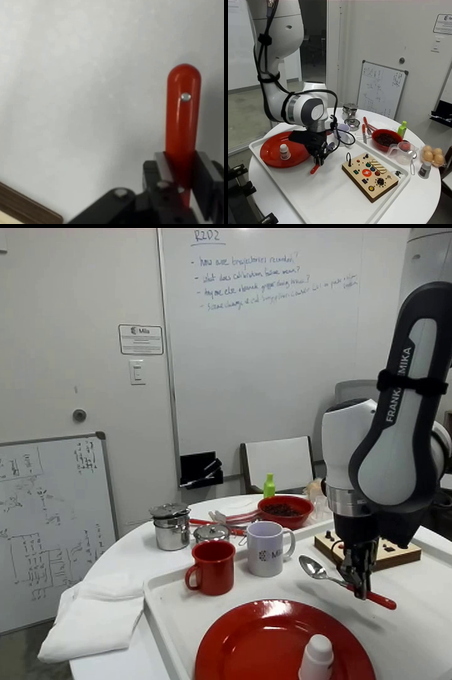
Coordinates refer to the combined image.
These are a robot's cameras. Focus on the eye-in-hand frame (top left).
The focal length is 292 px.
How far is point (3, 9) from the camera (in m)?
0.189
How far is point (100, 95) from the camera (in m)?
0.196
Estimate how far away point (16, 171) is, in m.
0.217
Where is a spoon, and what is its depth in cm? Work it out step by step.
Position in the image: (183, 111)
Opposite edges: (165, 133), (195, 136)
Size in the image = √((195 - 165)² + (136 - 133)²) = 30 px
Actual size ≈ 1.6 cm
Depth = focal length · actual size / size in the image = 292 · 1.6 / 30 = 15.6 cm
